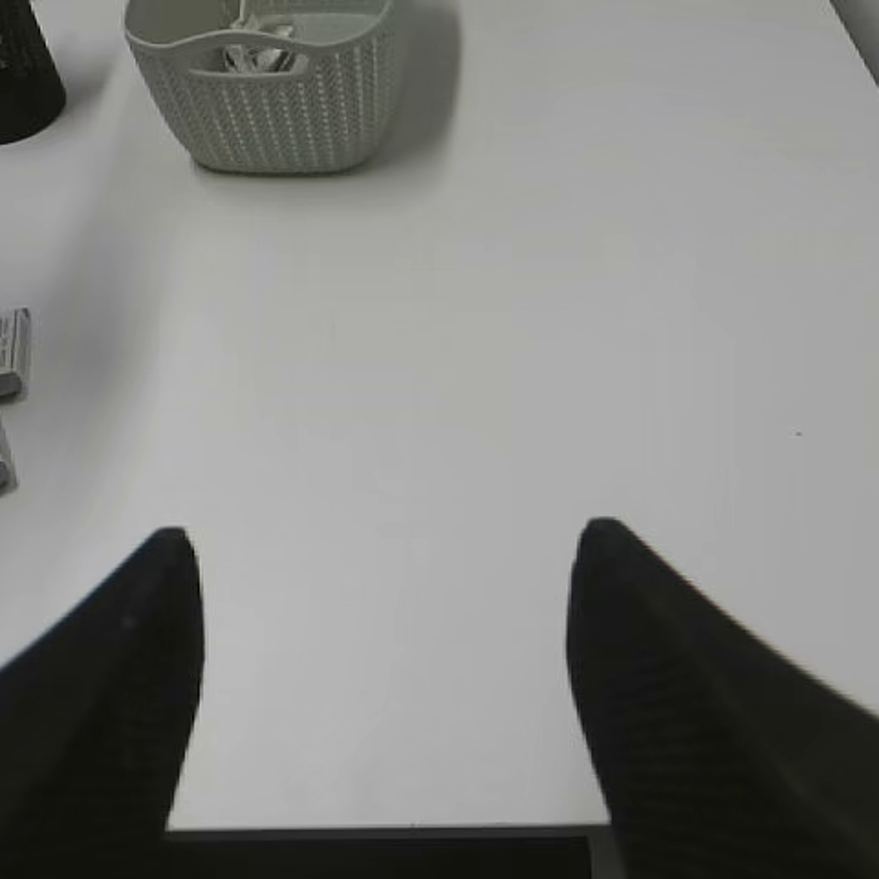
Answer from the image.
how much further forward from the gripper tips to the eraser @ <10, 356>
12.7 in.
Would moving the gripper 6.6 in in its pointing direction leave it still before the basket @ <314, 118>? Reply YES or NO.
YES.
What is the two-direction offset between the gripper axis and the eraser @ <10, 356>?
7.1 in to the left / 3.5 in down.
